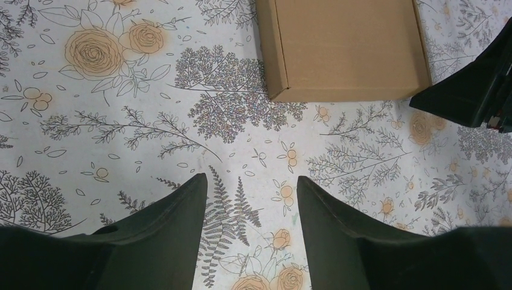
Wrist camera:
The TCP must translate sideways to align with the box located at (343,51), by 87 mm right.
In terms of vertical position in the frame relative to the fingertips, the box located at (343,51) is further up.
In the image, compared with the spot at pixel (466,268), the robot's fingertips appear higher.
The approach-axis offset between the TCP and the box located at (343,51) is 155 mm.
